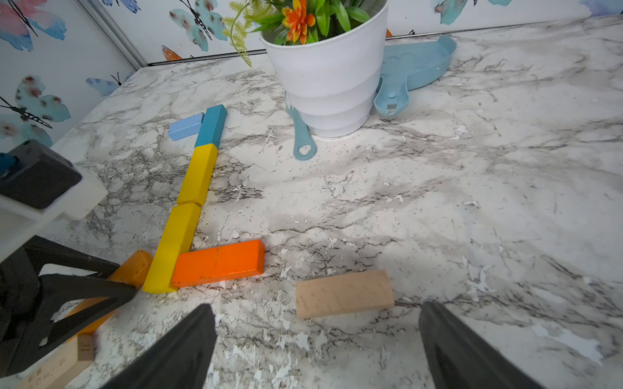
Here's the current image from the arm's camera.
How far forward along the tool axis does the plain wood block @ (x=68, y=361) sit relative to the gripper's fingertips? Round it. Roughly 0.05 m
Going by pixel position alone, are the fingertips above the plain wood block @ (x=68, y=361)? Yes
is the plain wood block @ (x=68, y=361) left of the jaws Yes
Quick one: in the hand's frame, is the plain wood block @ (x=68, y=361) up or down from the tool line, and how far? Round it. Down: 0.12 m
